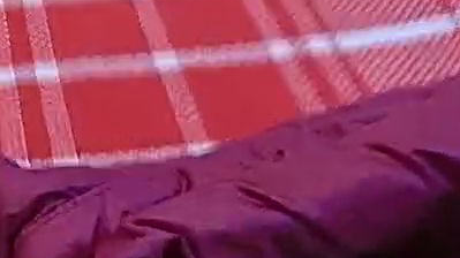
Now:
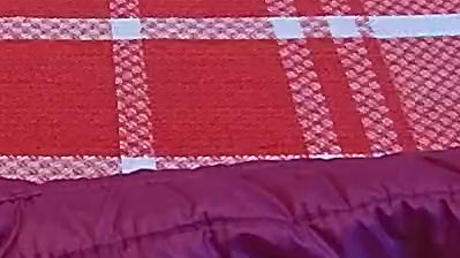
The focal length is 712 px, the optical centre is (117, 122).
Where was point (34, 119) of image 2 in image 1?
[119, 127]
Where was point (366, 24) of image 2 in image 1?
[334, 39]
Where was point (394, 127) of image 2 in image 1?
hidden
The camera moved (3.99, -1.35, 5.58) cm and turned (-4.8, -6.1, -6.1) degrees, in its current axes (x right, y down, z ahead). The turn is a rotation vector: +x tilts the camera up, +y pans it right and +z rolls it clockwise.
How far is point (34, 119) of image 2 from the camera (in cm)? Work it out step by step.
Same point in image 1: (119, 127)
Lens distortion: small
With the camera's turn undone = (119, 127) rotated by (4.8, 6.1, 6.1) degrees = (198, 71)
Shift in x = 198 - 34 = 164 px
Pixels from centre = 198 - 117 = 81 px
Depth = (focal length · move right - pixels from centre · move ahead) / shift = (712 · 3.99 - 81 · 5.58) / 164 = (2840.88 - 451.98) / 164 = 2388.9 / 164 = 14.6 cm
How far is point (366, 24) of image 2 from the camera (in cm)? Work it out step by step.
Same point in image 1: (334, 39)
Lens distortion: too large to triangulate
Estimated depth ≈ 15.8 cm
